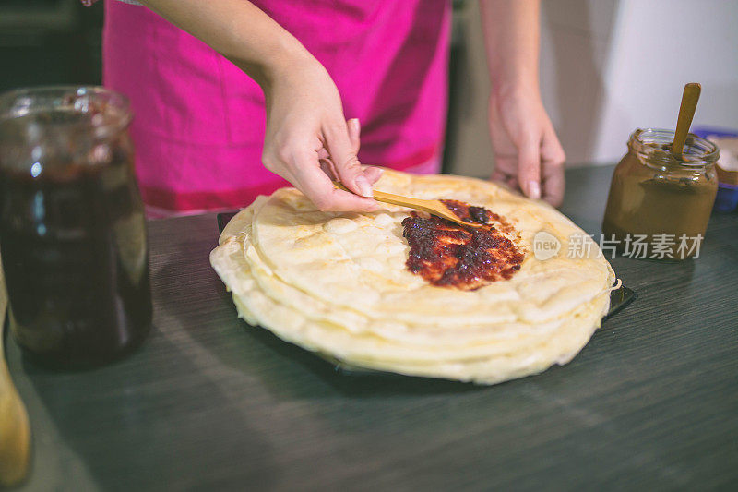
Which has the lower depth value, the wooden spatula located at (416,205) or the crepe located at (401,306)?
The crepe
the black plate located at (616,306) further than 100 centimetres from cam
No
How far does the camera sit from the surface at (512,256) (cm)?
About 58.1 centimetres
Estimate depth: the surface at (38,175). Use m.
About 0.434 metres
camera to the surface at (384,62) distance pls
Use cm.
About 79.4 centimetres
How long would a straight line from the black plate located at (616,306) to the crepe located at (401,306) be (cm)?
About 16.0 centimetres
